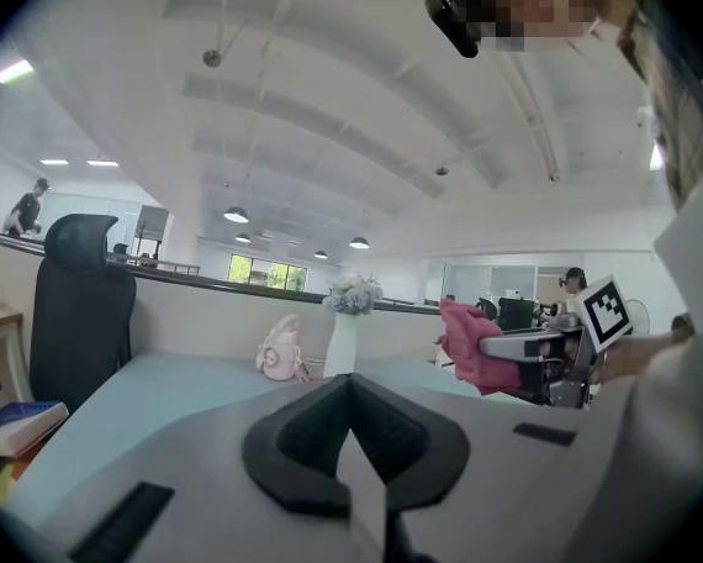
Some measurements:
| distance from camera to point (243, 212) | 3.36m |
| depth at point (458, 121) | 1.99m |
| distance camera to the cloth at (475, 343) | 0.21m |
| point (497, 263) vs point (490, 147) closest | point (490, 147) |
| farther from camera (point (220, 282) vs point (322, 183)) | point (322, 183) |
